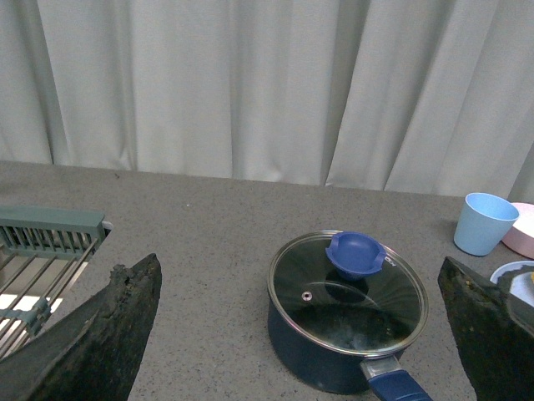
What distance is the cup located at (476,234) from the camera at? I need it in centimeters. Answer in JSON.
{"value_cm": 52.9}
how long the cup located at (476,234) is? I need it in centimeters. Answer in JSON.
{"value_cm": 10.4}
